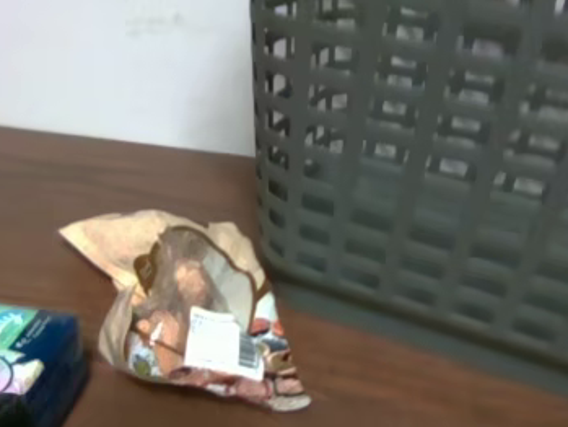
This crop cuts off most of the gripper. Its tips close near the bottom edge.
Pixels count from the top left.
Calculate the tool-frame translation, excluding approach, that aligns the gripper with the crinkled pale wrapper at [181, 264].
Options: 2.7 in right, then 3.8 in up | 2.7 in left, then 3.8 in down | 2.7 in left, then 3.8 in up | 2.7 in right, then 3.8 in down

2.7 in left, then 3.8 in down

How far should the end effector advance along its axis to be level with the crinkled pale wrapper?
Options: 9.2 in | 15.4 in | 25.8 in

9.2 in

